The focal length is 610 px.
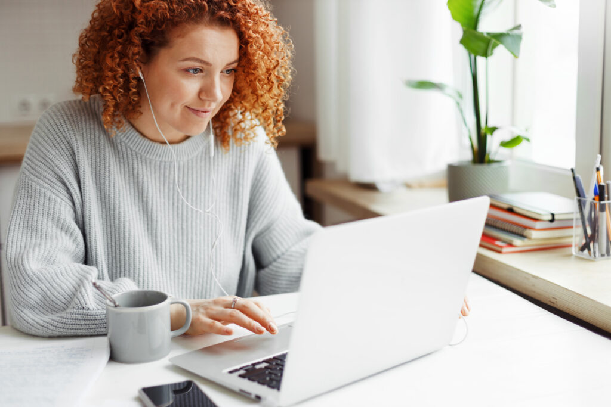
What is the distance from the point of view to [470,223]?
77 cm

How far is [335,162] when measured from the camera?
7.93ft

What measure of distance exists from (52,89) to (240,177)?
6.74ft

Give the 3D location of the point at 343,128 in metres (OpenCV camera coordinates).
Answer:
(0.13, -0.26, 2.09)

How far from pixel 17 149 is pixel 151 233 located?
1.12 m

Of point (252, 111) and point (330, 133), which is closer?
point (252, 111)

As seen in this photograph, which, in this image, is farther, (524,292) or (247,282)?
(247,282)

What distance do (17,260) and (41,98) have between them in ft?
7.35

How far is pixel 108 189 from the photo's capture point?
3.95 feet

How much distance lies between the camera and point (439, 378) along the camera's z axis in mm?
777

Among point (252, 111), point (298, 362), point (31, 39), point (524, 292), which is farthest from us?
point (31, 39)

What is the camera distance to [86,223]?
1.17m

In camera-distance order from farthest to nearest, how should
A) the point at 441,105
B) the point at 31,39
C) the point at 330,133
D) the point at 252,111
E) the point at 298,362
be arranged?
the point at 31,39, the point at 330,133, the point at 441,105, the point at 252,111, the point at 298,362

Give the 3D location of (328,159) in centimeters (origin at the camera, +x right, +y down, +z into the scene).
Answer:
(9, -16, 228)

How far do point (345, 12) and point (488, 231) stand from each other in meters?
0.98

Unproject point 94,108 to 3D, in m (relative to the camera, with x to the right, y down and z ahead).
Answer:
(-0.43, -0.19, 1.23)

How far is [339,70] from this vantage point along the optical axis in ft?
6.82

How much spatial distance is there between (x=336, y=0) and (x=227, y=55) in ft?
3.67

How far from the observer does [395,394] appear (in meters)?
0.73

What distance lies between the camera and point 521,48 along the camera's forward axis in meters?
1.65

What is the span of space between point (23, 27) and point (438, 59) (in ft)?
6.88

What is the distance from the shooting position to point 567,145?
59.1 inches

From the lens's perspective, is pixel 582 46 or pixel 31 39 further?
pixel 31 39
